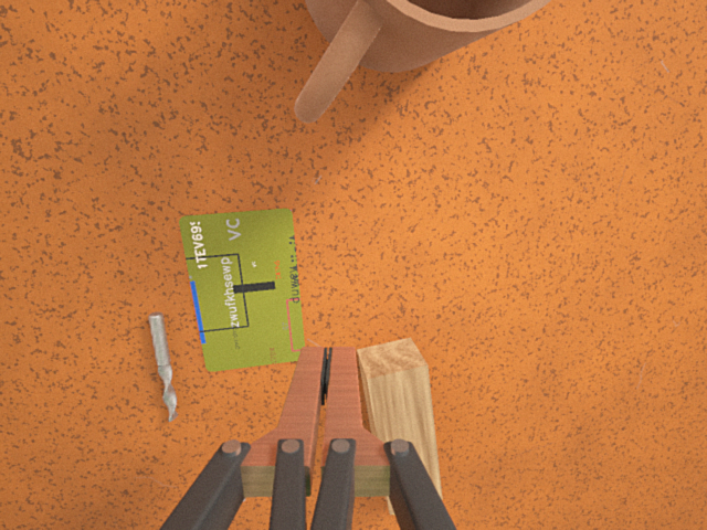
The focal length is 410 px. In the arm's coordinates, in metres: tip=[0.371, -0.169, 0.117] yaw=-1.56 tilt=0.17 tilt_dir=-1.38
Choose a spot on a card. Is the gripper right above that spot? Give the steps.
Card: at (244, 287)
Spot straight below the gripper: (315, 293)
Gap right in the image ≈ -0.036 m
Gap up in the image ≈ 0.006 m
Image right, in the arm's axes = (cos(yaw), sin(yaw)) = (cos(-1.56), sin(-1.56)) = (0.011, -1.000)
Image up, in the arm's axes = (-sin(yaw), cos(yaw)) = (1.000, 0.011)
Move = gap right * image right + gap up * image up = -0.036 * (0.011, -1.000) + 0.006 * (1.000, 0.011) = (0.006, 0.036) m
Goal = tip + move = (0.371, -0.169) + (0.006, 0.036) = (0.377, -0.133) m
Distance to move = sqrt(0.006^2 + 0.036^2) = 0.036 m
Lined up (within 0.02 m)? 0.036 >= 0.02, so no
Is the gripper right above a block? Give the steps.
Block: at (400, 400)
Spot straight below the gripper: (315, 293)
Gap right in the image ≈ 0.040 m
Gap up in the image ≈ -0.050 m
Image right, in the arm's axes = (cos(yaw), sin(yaw)) = (cos(-1.56), sin(-1.56)) = (0.011, -1.000)
Image up, in the arm's axes = (-sin(yaw), cos(yaw)) = (1.000, 0.011)
Move = gap right * image right + gap up * image up = 0.040 * (0.011, -1.000) + (-0.050) * (1.000, 0.011) = (-0.050, -0.041) m
Goal = tip + move = (0.371, -0.169) + (-0.050, -0.041) = (0.321, -0.210) m
Distance to move = sqrt((-0.050)^2 + (-0.041)^2) = 0.065 m
Lined up (within 0.02 m)? 0.065 >= 0.02, so no
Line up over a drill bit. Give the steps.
Drill bit: at (164, 360)
Spot straight below the gripper: (315, 293)
Gap right in the image ≈ -0.079 m
Gap up in the image ≈ -0.028 m
Image right, in the arm's axes = (cos(yaw), sin(yaw)) = (cos(-1.56), sin(-1.56)) = (0.011, -1.000)
Image up, in the arm's axes = (-sin(yaw), cos(yaw)) = (1.000, 0.011)
Move = gap right * image right + gap up * image up = -0.079 * (0.011, -1.000) + (-0.028) * (1.000, 0.011) = (-0.029, 0.079) m
Goal = tip + move = (0.371, -0.169) + (-0.029, 0.079) = (0.342, -0.090) m
Distance to move = sqrt((-0.029)^2 + 0.079^2) = 0.084 m
Lined up before the move (within 0.02 m)? 0.084 >= 0.02, so no
